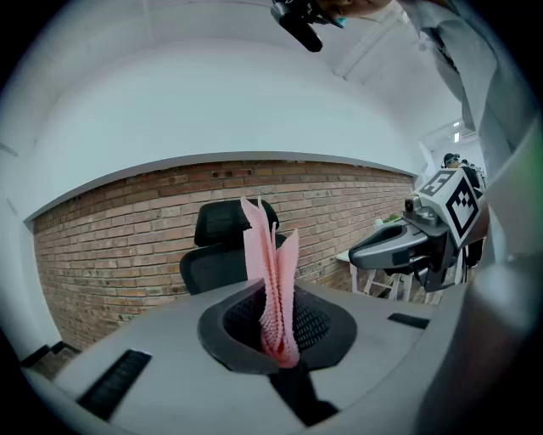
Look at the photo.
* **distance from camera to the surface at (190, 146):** 53.4 cm.
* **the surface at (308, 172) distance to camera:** 89.8 cm.
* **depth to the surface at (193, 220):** 63.7 cm.
